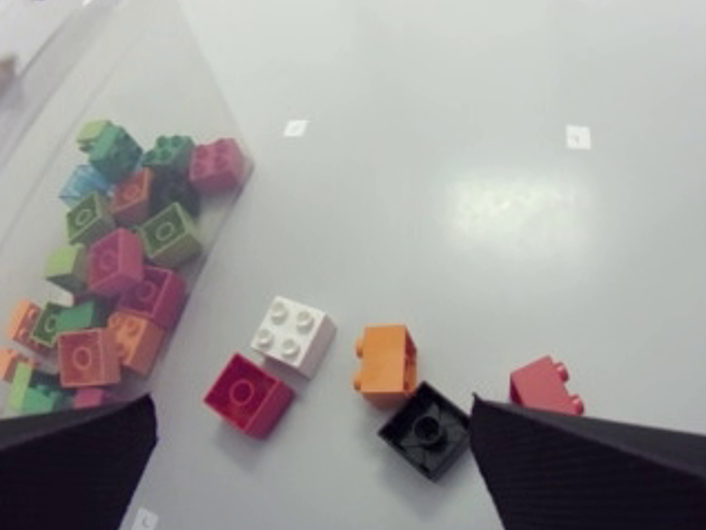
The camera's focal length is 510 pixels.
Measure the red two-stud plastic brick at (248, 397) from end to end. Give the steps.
Physical size ≈ 3.8 cm
Endpoints: (219, 378), (279, 418)
Size in pixels = √((279 − 219)² + (418 − 378)²) = 72 px
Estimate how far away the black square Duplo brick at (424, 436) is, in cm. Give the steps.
Physical size ≈ 3.2 cm
Endpoints: (406, 458), (453, 404)
Size in pixels = √((453 − 406)² + (458 − 404)²) = 72 px
Distance = focal length × physical size / size in pixels = 510 × 3.2 / 72 = 22.7 cm
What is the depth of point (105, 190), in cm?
23.0
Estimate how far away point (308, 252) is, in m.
0.30
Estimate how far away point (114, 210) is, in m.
0.24
